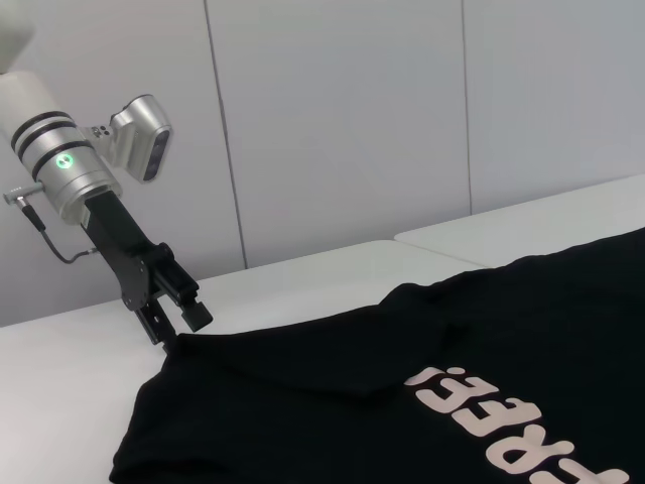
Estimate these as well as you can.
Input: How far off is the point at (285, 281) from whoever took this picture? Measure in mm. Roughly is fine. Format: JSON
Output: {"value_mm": 753}
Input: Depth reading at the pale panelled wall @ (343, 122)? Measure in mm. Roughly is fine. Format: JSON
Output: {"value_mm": 905}
